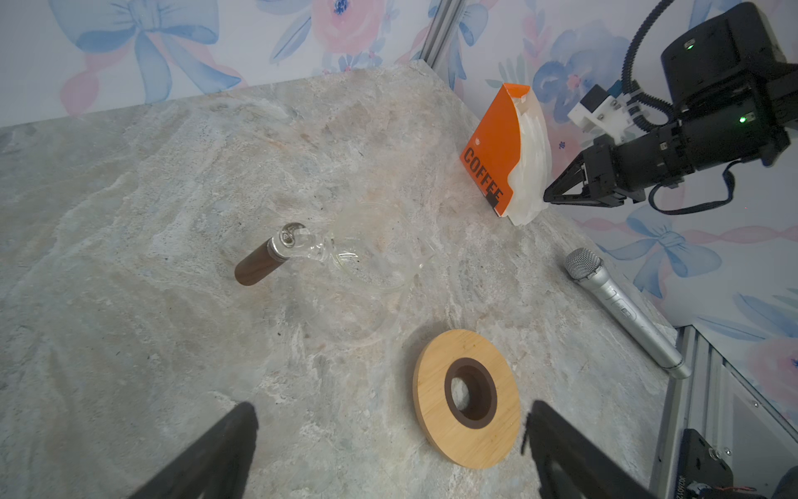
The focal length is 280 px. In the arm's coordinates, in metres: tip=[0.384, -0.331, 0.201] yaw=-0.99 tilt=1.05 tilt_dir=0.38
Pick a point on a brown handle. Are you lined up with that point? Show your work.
Brown handle: at (262, 260)
Going straight down, the gripper lands at: (321, 431)
Gap right in the picture ≈ -0.068 m
Gap up in the picture ≈ 0.106 m
Picture right, in the arm's axes = (cos(yaw), sin(yaw)) = (cos(-0.99), sin(-0.99)) = (0.549, -0.836)
Picture up, in the arm's axes = (-sin(yaw), cos(yaw)) = (0.836, 0.549)
Move = gap right × picture right + gap up × picture up = -0.068 × (0.549, -0.836) + 0.106 × (0.836, 0.549) = (0.051, 0.115) m
Target = tip + move = (0.384, -0.331) + (0.051, 0.115) = (0.435, -0.216) m
Length of the move = √(0.051² + 0.115²) = 0.126 m
Lined up (within 0.02 m)? 0.126 ≥ 0.02, so no
